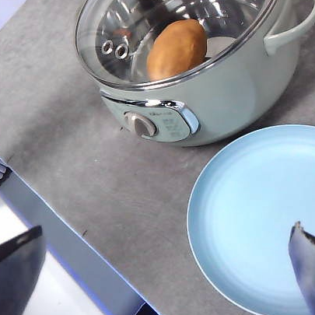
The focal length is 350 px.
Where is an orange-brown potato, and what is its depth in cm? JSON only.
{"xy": [177, 50], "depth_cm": 39.4}
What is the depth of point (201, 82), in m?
0.330
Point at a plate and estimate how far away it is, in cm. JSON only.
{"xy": [287, 208], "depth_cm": 36.9}
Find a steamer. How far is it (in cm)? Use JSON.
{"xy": [225, 84], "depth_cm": 34.1}
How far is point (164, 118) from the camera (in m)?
0.365
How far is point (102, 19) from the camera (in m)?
0.439
